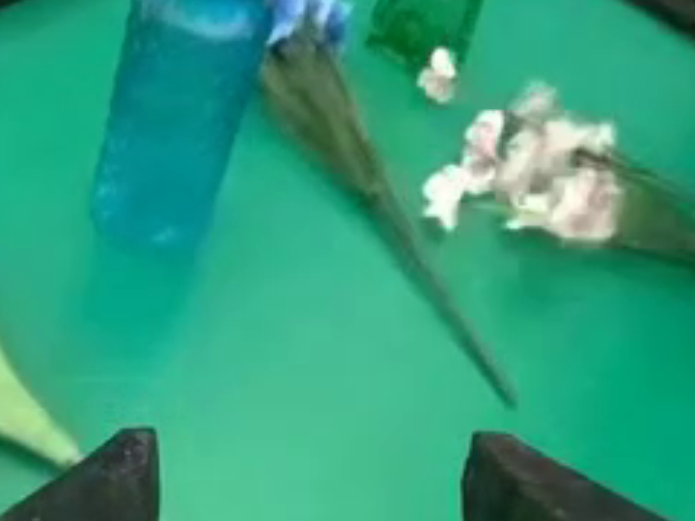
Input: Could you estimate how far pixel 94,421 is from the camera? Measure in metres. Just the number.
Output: 0.339
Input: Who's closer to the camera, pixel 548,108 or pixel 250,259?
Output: pixel 250,259
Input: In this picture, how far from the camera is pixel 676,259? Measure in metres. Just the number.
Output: 0.535
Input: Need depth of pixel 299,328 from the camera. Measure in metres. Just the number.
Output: 0.408
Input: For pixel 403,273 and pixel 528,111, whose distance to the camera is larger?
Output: pixel 528,111
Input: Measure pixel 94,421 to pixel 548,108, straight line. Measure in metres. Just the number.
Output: 0.332
